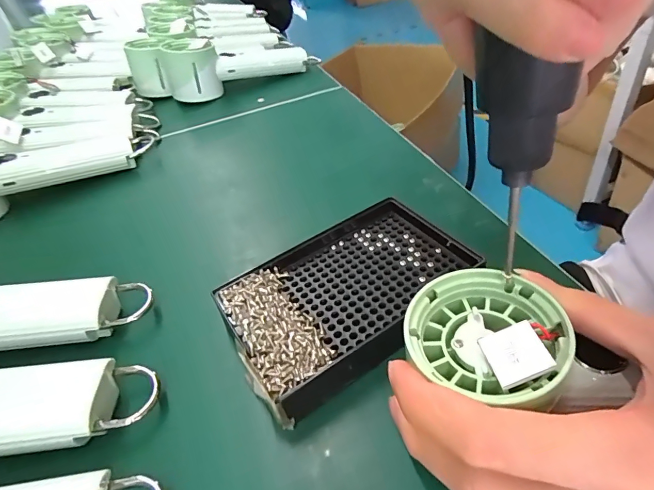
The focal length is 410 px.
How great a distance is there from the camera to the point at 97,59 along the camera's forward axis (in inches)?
25.10

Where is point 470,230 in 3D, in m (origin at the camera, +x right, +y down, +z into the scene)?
(0.104, -0.011, 0.289)

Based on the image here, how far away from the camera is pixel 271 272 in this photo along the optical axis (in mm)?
262

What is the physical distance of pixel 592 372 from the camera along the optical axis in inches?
6.00

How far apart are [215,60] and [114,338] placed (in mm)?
385

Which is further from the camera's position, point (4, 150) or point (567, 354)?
point (4, 150)

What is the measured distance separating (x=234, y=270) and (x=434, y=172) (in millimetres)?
182

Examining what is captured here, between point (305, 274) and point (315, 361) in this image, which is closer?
point (315, 361)

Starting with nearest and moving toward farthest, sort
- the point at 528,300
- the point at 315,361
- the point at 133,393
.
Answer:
the point at 528,300
the point at 315,361
the point at 133,393

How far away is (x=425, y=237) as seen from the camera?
268 millimetres

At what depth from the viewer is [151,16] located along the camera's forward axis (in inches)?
25.67

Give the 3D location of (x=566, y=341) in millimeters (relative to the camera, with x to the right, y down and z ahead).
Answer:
(90, 36, 147)

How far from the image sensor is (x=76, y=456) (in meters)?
0.208

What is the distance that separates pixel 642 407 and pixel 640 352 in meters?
0.026

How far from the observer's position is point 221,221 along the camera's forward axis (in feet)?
1.161

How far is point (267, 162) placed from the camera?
1.345 feet

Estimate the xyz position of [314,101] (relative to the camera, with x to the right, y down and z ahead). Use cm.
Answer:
(-1.3, -17.2, 49.8)

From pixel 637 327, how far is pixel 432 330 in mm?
76

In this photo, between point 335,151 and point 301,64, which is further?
point 301,64

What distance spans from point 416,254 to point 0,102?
18.81 inches

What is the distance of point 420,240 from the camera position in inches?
10.52

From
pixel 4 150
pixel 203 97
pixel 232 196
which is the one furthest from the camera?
pixel 203 97

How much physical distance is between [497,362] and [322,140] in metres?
0.332
